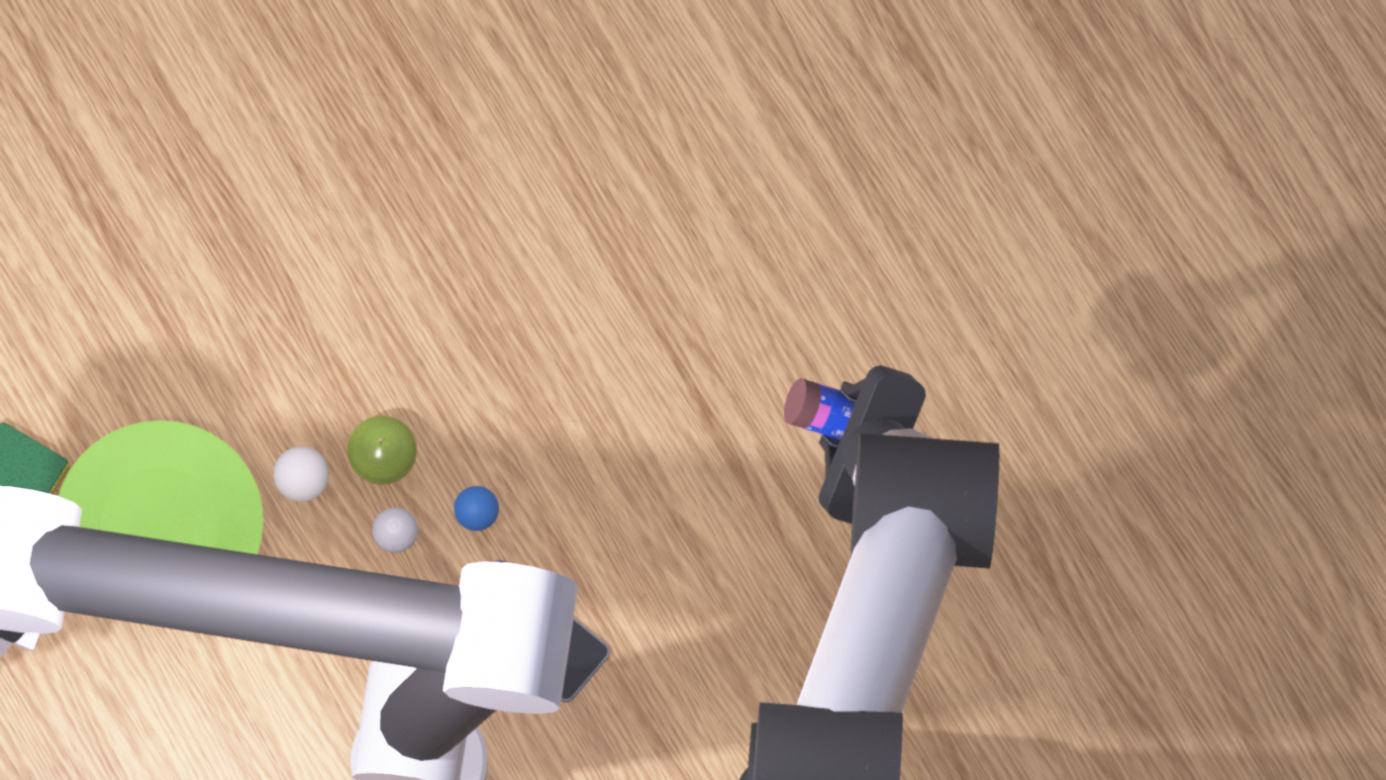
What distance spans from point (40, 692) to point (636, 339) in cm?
65.5

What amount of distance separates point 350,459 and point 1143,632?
0.763 metres

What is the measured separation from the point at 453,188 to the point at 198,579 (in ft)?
2.706

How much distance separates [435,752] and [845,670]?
1.637 ft

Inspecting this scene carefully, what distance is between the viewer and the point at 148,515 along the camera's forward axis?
18.305 ft

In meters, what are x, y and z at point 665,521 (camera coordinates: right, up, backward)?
(-0.026, -0.124, -5.590)

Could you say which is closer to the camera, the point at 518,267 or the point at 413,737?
the point at 413,737

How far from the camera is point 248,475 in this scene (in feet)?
18.293

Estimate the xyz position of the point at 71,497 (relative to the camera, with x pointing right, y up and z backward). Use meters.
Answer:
(-0.585, -0.101, -5.571)

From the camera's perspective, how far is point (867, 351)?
5.633 meters

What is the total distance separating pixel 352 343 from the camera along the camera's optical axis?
5.627 metres

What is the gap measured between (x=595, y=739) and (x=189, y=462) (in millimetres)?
466

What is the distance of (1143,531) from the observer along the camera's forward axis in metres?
5.595

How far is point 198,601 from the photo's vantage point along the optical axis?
4941 millimetres

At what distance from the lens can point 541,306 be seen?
5638 mm

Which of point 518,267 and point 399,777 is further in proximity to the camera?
point 518,267

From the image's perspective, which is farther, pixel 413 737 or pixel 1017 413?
pixel 1017 413

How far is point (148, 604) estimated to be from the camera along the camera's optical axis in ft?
16.271

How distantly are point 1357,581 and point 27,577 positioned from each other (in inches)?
52.35

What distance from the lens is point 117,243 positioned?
18.526ft

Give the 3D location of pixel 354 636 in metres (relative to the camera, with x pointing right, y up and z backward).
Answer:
(-0.280, -0.204, -4.894)
